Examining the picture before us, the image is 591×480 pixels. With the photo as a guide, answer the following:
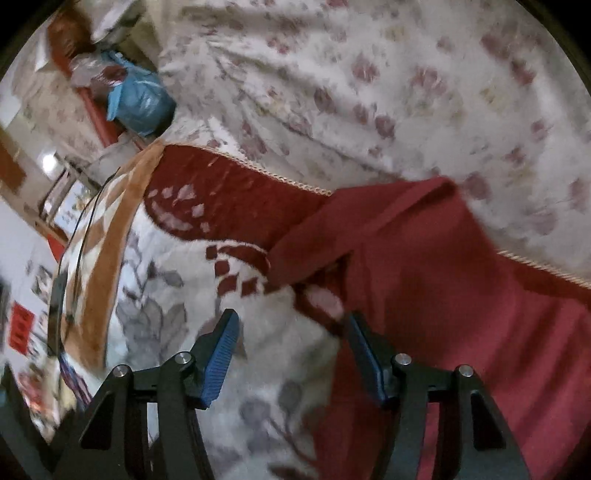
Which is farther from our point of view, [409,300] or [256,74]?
[256,74]

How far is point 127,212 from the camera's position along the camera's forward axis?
26.4cm

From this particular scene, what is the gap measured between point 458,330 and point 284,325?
12.7 cm

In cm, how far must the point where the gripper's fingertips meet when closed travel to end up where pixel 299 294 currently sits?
6.6

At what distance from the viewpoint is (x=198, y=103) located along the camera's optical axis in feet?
1.159

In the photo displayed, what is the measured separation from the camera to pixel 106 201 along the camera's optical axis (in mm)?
307

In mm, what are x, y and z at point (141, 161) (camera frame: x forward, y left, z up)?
(301, 256, 159)

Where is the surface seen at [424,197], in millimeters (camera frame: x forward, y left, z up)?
(157, -107, 46)

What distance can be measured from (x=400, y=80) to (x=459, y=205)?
12.0cm

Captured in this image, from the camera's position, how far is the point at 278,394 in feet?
0.462

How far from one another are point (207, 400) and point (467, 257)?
0.176m

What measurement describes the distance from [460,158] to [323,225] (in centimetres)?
13.7

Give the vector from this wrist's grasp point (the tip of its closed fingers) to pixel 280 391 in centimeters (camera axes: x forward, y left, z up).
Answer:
(1.3, 0.9, -6.2)

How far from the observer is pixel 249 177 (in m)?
0.290

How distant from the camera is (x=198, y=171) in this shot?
0.937 ft

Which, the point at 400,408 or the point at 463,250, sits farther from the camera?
the point at 463,250

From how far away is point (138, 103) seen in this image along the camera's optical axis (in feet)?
1.559

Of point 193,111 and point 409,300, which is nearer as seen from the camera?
point 409,300

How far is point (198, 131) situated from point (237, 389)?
16.12 inches

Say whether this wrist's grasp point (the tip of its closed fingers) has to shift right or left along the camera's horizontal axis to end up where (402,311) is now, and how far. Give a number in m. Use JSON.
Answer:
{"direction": "right", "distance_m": 0.072}

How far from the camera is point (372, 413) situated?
92 mm

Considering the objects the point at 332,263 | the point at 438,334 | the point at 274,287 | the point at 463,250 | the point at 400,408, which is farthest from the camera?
the point at 274,287

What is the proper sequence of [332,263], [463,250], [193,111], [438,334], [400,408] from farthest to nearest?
[193,111] > [332,263] > [463,250] > [438,334] > [400,408]

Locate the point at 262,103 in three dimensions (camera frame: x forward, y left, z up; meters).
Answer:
(0.240, 0.037, 0.192)

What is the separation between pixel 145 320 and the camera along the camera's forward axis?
0.811ft

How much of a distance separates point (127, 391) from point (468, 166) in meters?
0.250

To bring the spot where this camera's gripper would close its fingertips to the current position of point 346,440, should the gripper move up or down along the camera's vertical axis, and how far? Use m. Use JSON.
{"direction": "down", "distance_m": 0.062}
